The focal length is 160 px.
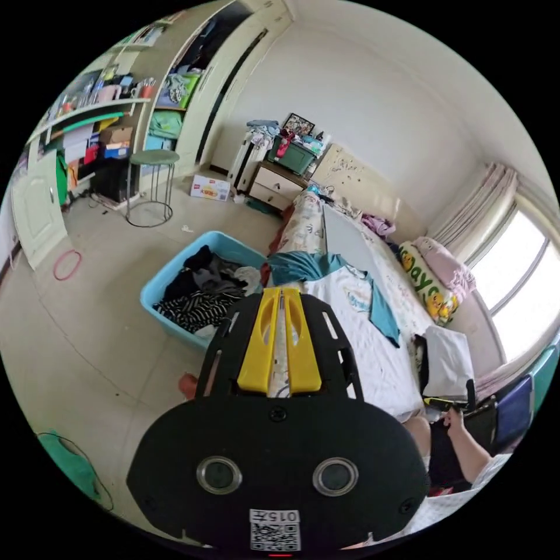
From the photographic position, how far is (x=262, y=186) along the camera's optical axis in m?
1.513

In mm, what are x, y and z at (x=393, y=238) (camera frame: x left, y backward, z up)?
(-1639, -2015, 686)

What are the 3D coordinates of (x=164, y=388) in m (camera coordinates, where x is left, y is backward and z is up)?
(0.479, -0.484, -0.421)

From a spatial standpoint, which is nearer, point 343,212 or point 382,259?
point 382,259

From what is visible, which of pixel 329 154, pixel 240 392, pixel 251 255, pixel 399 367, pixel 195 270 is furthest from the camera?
pixel 329 154

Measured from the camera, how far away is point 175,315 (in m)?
0.524

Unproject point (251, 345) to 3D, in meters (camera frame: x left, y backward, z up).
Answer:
(0.015, -0.078, -0.030)

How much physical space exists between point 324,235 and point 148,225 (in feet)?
3.992

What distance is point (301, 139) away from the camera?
130.8 cm

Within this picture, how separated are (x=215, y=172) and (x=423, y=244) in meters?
2.792

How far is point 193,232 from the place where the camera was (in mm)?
1067

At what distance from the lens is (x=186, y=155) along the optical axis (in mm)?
1279

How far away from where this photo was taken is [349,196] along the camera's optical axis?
1.809m

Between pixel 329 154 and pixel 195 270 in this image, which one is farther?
pixel 329 154

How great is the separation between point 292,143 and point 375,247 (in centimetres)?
137.2

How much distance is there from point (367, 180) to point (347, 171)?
27.9 cm

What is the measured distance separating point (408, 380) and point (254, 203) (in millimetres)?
1906

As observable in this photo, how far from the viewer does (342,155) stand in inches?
60.23

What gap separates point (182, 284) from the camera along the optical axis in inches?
23.72

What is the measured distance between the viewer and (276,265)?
1.782 feet

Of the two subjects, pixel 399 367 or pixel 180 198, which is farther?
pixel 180 198

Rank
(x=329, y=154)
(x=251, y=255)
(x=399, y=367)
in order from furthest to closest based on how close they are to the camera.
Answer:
(x=329, y=154), (x=251, y=255), (x=399, y=367)

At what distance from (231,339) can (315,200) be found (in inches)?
59.38
